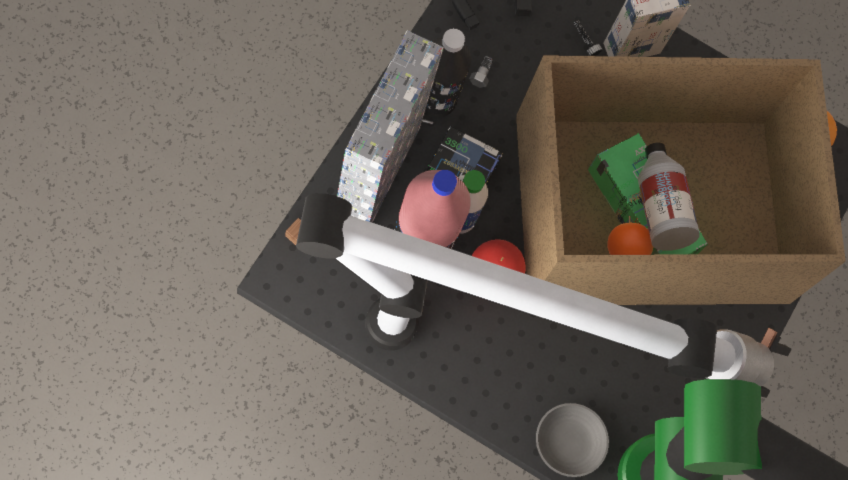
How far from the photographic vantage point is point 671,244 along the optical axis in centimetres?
213.8

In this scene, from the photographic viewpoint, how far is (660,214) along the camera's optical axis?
2112 millimetres

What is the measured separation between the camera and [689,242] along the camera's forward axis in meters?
2.140

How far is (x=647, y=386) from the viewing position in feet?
7.166

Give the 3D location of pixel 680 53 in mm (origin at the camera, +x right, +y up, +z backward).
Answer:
(403, 293, -2355)

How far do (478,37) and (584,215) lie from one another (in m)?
0.327

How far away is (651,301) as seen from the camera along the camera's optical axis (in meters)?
2.205

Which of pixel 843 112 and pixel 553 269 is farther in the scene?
pixel 843 112

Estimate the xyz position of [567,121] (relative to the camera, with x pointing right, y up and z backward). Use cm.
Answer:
(22.0, 18.1, -229.3)

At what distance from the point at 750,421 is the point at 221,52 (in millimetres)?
1630

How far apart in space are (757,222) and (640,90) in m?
0.286

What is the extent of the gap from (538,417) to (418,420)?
0.733 meters

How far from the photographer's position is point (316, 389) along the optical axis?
2.854 metres

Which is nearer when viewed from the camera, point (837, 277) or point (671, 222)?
point (671, 222)

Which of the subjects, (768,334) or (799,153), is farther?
(799,153)

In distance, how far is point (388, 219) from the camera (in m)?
2.217

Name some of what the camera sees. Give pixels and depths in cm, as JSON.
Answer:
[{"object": "bowl", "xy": [572, 440], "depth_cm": 214.3}, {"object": "box", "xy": [644, 27], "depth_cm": 222.1}]

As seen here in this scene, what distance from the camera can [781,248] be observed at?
225.5 cm
